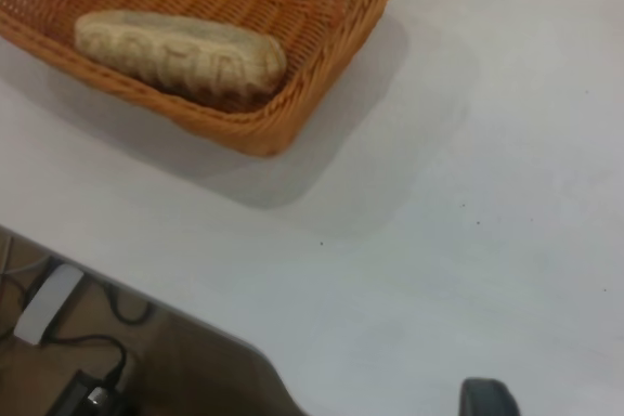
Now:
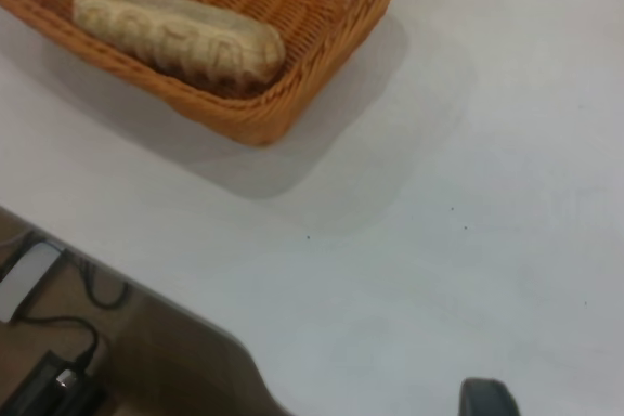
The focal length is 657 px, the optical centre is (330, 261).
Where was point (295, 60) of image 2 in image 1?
[296, 68]
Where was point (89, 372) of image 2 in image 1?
[119, 388]
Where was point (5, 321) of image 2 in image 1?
[35, 343]
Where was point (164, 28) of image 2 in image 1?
[165, 47]
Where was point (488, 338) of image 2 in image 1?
[508, 332]
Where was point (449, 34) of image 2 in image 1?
[449, 29]
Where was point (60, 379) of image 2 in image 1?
[91, 397]
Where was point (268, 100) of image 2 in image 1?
[271, 111]
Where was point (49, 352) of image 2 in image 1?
[79, 371]
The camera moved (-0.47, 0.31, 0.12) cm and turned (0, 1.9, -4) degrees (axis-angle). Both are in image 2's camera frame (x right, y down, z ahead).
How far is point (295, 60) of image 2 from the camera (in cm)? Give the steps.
Same point in image 1: (296, 68)
Lens distortion: small
Corrected for the turn = (296, 68) rotated by (0, -1.9, 4) degrees = (288, 65)
Parallax in x = 288 - 295 = -7 px, too small to triangulate
Depth ≈ 47.6 cm
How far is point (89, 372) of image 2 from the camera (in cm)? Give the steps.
Same point in image 1: (119, 388)
Lens distortion: small
Corrected for the turn = (119, 388) rotated by (0, -1.9, 4) degrees = (86, 373)
Parallax in x = 86 - 89 = -3 px, too small to triangulate
Depth ≈ 113.8 cm
